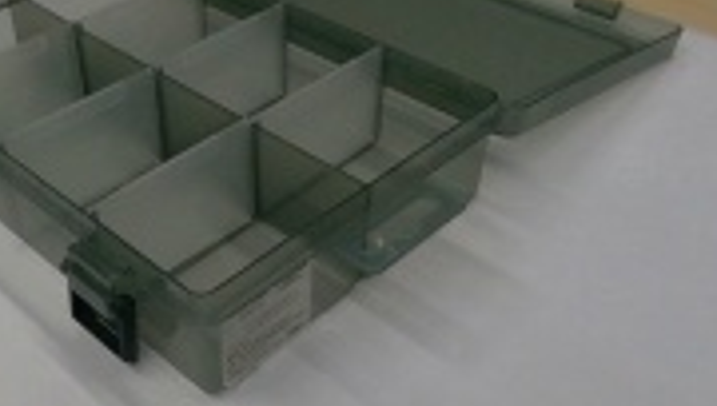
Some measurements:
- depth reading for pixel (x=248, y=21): 32.3 centimetres
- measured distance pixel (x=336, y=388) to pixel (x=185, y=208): 7.3 centimetres
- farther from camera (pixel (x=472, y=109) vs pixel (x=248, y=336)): pixel (x=472, y=109)
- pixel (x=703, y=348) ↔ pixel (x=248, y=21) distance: 18.7 centimetres
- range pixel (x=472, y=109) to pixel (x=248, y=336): 11.4 centimetres
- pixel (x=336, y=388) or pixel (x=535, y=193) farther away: pixel (x=535, y=193)
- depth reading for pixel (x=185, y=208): 26.5 centimetres
